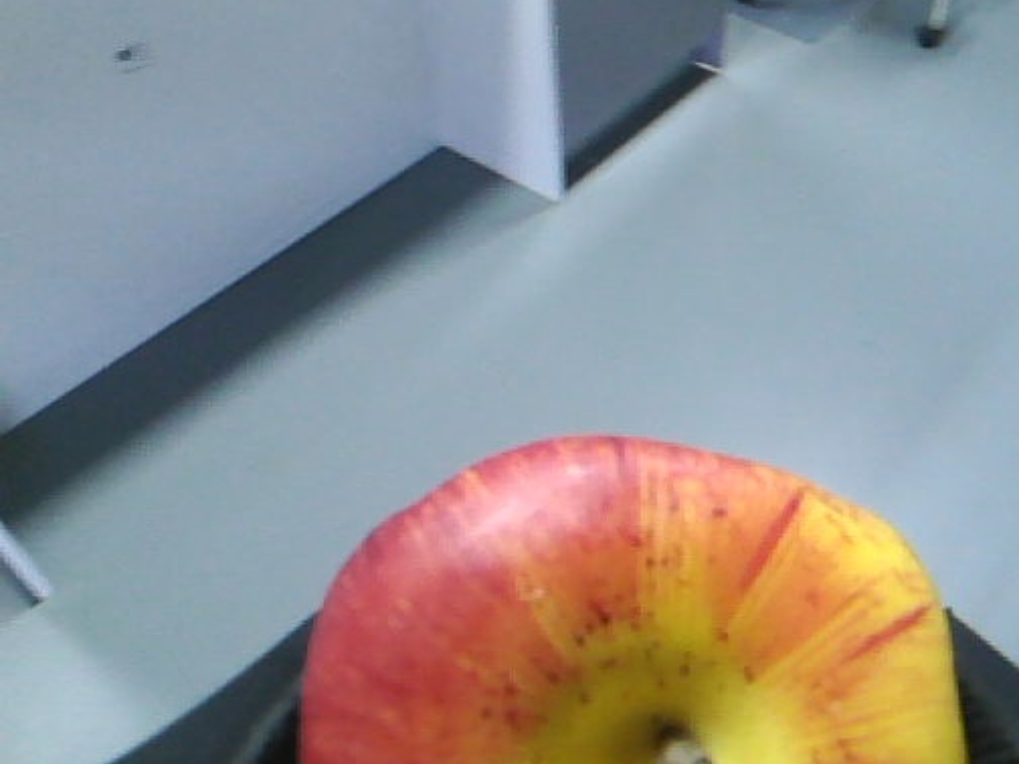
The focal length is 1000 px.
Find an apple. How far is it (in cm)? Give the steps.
Location: (631, 688)
Edges: (304, 689), (955, 689)
Size in pixels = 955 - 304 = 651 px
True size ≈ 6.0 cm
Distance = focal length * true size / size in pixels = 1000 * 6.0 / 651 = 9.2 cm
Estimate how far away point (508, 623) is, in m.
0.09
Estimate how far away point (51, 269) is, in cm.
149.7
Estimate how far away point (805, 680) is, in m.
0.09
